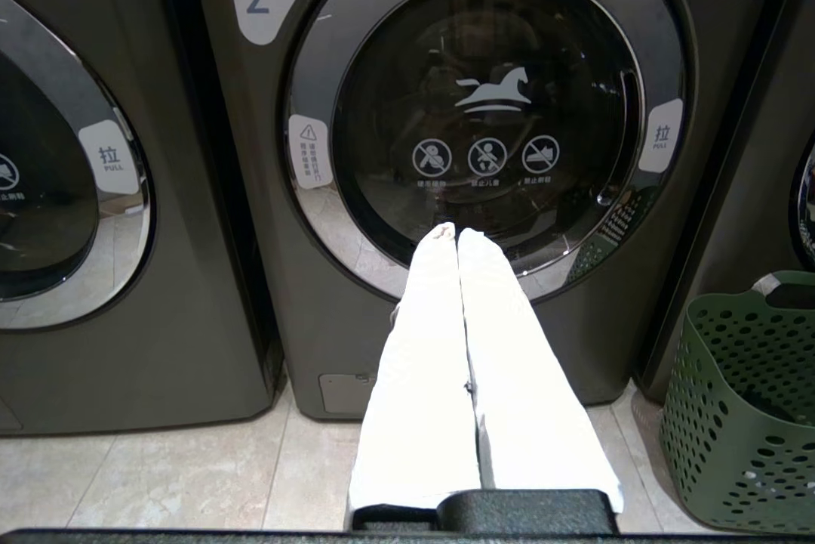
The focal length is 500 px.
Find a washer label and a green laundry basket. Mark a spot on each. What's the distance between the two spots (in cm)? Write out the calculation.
Washer label: at (663, 129), depth ≈ 65.8 cm
Green laundry basket: at (777, 437), depth ≈ 62.8 cm
Gap across the image ≈ 42.2 cm
Depth gap = 65.8 − 62.8 = 3.0 cm
Straight-line distance = √(gap across the image² + depth gap²) = √(42.2² + 3.0²) = 42.3 cm
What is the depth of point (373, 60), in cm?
59.1
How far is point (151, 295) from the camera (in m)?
0.782
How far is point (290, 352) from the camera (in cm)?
88.0
